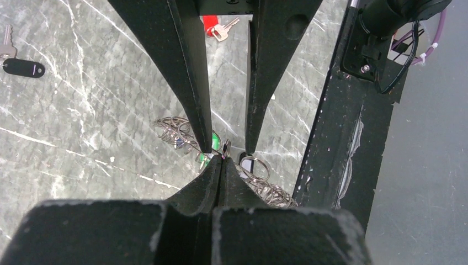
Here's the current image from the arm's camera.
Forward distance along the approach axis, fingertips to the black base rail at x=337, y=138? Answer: 14.4cm
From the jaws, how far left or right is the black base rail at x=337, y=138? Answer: Right: 16.4cm
